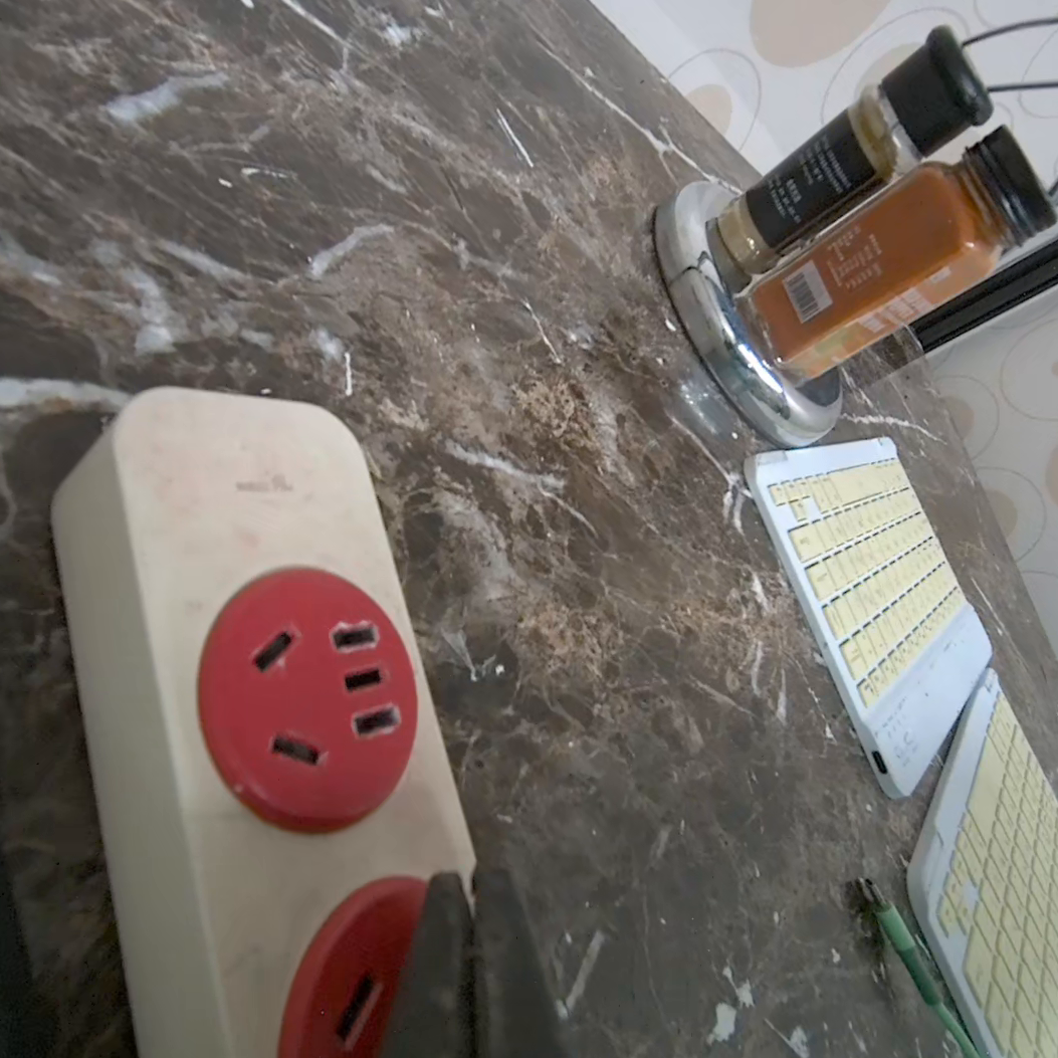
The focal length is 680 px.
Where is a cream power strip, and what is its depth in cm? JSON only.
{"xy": [282, 821], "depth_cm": 9.0}
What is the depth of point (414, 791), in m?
0.106
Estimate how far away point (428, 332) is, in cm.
20.0
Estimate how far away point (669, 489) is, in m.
0.259
